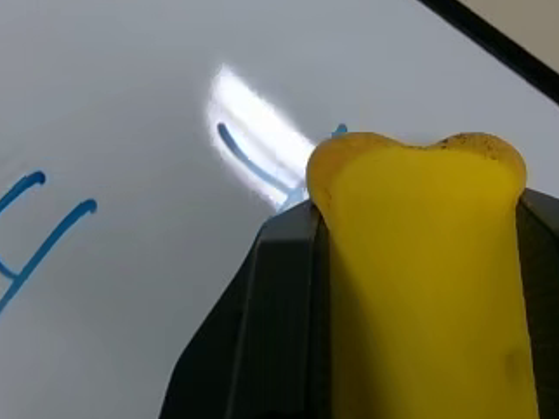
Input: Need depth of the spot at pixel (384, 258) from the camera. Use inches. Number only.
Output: 4
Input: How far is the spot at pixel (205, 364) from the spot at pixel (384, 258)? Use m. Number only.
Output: 0.03
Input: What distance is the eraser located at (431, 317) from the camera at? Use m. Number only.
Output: 0.09
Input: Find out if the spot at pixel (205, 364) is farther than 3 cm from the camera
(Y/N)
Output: Y.
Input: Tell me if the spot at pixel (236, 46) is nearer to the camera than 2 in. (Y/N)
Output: N.
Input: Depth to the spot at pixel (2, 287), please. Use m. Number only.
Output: 0.14
